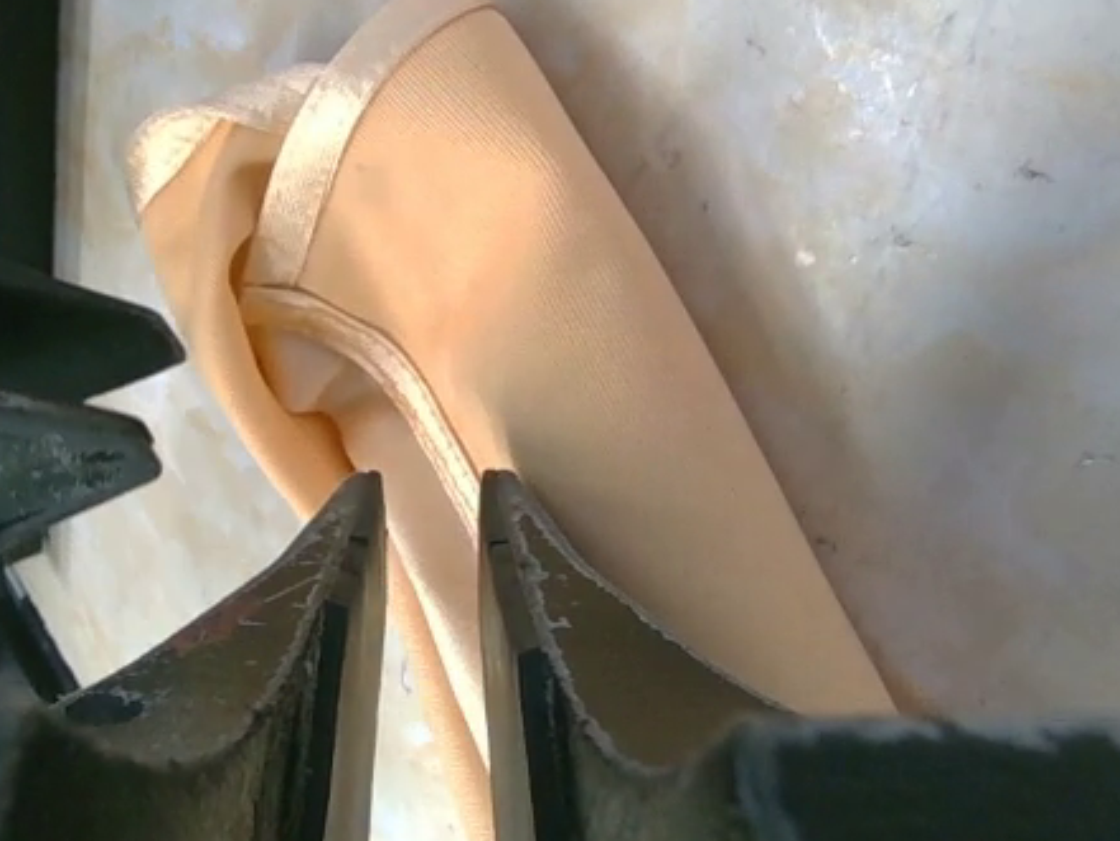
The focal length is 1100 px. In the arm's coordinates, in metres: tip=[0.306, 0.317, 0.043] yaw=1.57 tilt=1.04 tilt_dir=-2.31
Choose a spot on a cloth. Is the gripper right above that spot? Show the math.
Cloth: at (440, 334)
Going straight down, the gripper lands at: (577, 450)
Gap right in the image ≈ -0.007 m
Gap up in the image ≈ 0.020 m
Image right, in the arm's axes = (cos(yaw), sin(yaw)) = (cos(1.57), sin(1.57)) = (0.001, 1.000)
Image up, in the arm's axes = (-sin(yaw), cos(yaw)) = (-1.000, 0.001)
Move = gap right × image right + gap up × image up = -0.007 × (0.001, 1.000) + 0.020 × (-1.000, 0.001) = (-0.020, -0.007) m
New position = tip + move = (0.306, 0.317) + (-0.020, -0.007) = (0.286, 0.310) m
Length of the move = √((-0.020)² + (-0.007)²) = 0.021 m
Lined up (within 0.02 m)? 0.021 ≥ 0.02, so no
